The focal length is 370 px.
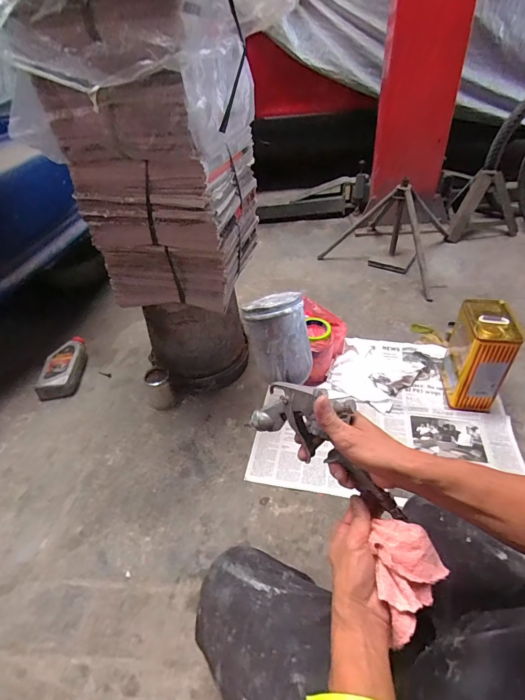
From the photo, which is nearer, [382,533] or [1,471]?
[382,533]

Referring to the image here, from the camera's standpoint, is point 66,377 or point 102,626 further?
point 66,377

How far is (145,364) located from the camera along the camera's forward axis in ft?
4.030

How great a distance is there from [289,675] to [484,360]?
75.3 cm

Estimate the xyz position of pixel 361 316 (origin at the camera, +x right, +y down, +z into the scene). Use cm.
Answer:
(36.9, -12.4, 138.2)

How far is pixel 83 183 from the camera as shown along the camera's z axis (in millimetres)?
745

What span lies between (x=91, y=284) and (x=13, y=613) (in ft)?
4.058

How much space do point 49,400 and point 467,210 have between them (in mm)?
1981

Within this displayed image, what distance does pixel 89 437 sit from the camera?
39.59 inches

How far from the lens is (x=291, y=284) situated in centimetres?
151.8

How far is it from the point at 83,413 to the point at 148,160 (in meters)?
0.731

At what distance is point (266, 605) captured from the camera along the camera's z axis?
1.545 feet

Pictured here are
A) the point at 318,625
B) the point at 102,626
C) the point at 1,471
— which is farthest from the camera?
the point at 1,471

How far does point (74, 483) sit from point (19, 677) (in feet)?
1.160

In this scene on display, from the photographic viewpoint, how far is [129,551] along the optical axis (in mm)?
775

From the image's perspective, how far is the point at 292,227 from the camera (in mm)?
2009

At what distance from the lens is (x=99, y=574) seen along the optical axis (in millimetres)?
742

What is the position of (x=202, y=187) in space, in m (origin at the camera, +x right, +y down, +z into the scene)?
(-0.113, -0.303, 0.691)

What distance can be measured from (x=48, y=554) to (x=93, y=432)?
31.6cm

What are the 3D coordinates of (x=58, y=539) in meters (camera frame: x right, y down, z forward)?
(-0.439, 0.409, 0.797)

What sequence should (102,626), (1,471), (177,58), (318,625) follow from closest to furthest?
(318,625) < (177,58) < (102,626) < (1,471)

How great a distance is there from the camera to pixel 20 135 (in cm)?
67.7

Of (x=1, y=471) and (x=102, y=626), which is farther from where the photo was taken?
(x=1, y=471)
